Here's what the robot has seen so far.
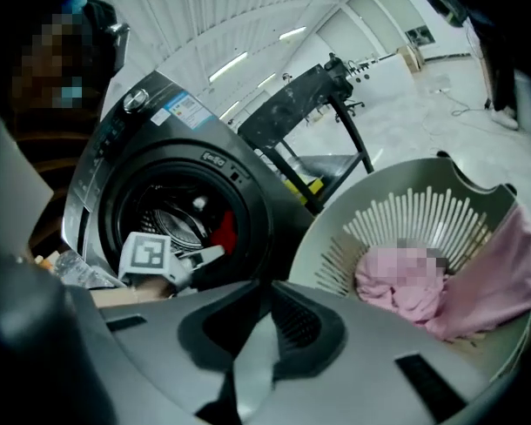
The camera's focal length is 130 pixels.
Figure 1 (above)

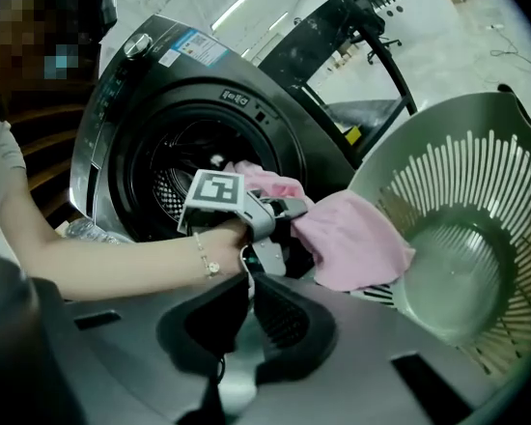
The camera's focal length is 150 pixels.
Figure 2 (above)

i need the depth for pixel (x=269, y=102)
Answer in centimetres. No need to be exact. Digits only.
26
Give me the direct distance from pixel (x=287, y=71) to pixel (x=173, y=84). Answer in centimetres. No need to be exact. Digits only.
34
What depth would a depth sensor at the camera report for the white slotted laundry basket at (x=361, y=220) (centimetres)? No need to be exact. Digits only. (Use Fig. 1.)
25
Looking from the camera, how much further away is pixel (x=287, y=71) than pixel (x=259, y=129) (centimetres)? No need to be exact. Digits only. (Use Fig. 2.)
5
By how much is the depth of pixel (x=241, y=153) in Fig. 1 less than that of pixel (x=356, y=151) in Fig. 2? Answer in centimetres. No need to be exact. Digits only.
23
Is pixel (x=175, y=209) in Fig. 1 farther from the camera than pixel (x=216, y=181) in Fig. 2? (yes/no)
yes
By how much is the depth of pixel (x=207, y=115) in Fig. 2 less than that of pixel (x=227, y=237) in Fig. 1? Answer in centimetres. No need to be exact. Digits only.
16
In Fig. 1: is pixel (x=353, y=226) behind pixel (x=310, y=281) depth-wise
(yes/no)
yes
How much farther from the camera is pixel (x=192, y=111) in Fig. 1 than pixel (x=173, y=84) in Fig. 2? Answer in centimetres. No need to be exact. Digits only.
5
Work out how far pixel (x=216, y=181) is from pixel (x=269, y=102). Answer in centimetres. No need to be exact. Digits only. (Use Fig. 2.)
22
